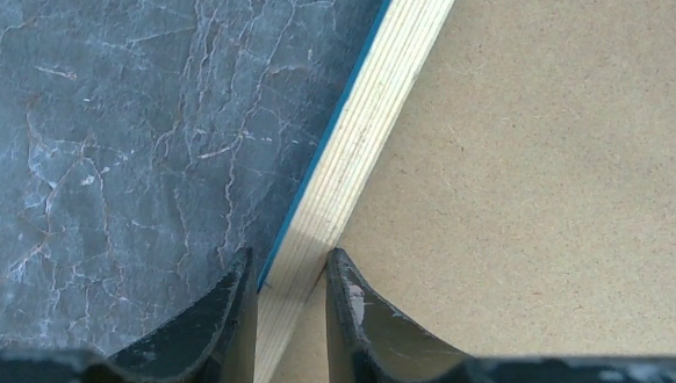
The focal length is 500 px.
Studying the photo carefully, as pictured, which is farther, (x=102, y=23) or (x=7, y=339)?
(x=7, y=339)

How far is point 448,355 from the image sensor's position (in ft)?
0.24

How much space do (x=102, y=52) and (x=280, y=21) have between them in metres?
0.05

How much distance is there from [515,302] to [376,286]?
0.04m

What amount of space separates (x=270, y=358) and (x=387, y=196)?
6.1 centimetres

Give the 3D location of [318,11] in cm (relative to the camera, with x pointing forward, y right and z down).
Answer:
(14.1, -0.6, -5.1)

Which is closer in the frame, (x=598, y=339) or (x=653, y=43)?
(x=653, y=43)

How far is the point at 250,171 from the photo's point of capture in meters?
0.15

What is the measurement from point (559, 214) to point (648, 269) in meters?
0.03

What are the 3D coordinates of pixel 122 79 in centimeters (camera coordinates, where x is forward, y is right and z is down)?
(14.3, -6.4, -3.3)

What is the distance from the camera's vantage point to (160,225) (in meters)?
0.15

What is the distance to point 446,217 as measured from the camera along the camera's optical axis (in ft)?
0.50

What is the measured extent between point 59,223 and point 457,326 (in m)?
0.13

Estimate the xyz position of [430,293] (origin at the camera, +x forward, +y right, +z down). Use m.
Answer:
(0.157, 0.028, 0.031)

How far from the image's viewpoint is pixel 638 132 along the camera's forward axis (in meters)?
0.15

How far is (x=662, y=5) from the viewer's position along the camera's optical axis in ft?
0.45

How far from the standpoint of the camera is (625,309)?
0.16 metres

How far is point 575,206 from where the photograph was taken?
152 mm

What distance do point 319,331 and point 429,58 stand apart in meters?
0.09

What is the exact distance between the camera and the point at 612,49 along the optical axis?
0.462 ft
